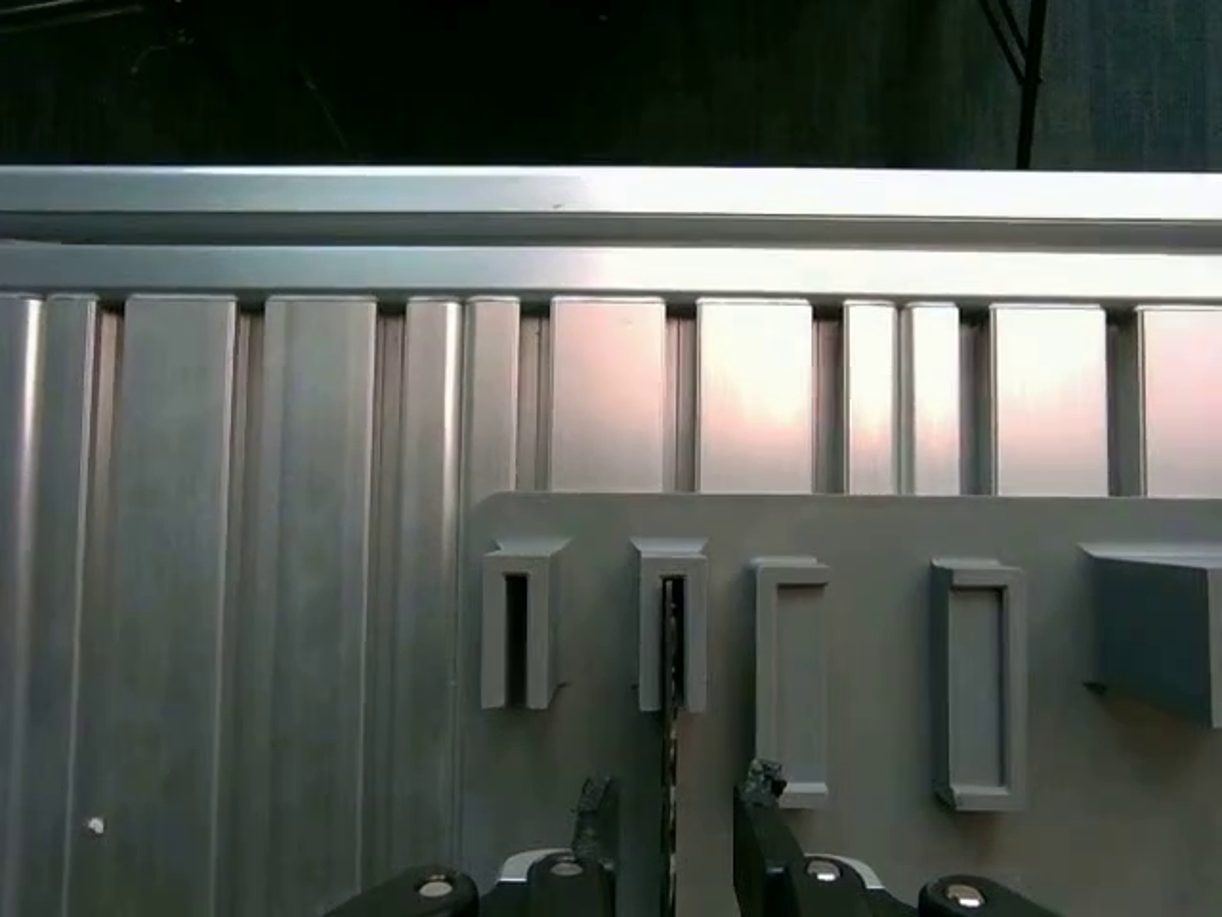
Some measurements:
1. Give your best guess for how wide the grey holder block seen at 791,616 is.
About 1.8cm.
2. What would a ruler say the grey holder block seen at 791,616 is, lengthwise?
About 6.0cm.
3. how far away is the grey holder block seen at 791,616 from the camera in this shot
It's roughly 18.7cm from the lens.
